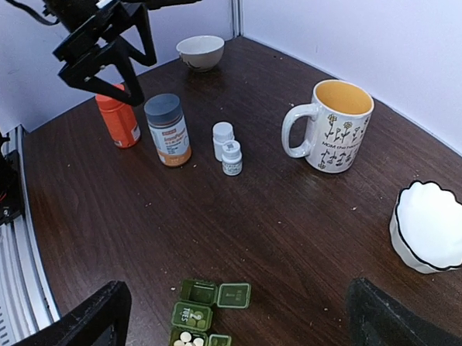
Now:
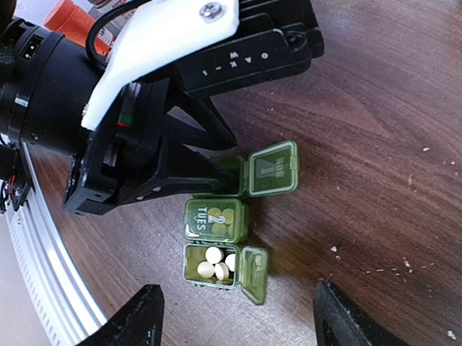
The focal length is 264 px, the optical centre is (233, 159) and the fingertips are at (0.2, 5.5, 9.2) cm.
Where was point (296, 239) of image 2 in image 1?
[236, 339]
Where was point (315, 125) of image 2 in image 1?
[266, 278]
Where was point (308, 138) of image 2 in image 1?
[259, 285]
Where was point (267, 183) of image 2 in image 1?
[229, 301]
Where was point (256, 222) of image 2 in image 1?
[215, 323]
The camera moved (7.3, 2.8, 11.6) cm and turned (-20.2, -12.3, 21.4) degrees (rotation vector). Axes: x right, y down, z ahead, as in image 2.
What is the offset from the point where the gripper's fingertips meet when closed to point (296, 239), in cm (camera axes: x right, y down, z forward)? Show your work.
Same point in image 1: (236, 339)
Lens distortion: too large to triangulate
Depth ≈ 16.2 cm
Right of the camera ≈ 4.1 cm
Down from the camera ≈ 5.2 cm
From the fingertips = (right, down, depth) - fingertips = (4.1, 5.2, 16.2) - (0.2, 5.5, 9.2) = (3.9, -0.3, 7.0) cm
Between the fingers? no
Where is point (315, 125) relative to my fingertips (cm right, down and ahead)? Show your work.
Same point in image 1: (266, 278)
Lens distortion: too large to triangulate
Depth ≈ 18.1 cm
Right of the camera ≈ 5.8 cm
Down from the camera ≈ -2.4 cm
From the fingertips = (right, down, depth) - fingertips = (5.8, -2.4, 18.1) - (0.2, 5.5, 9.2) = (5.6, -7.9, 8.9) cm
Between the fingers? no
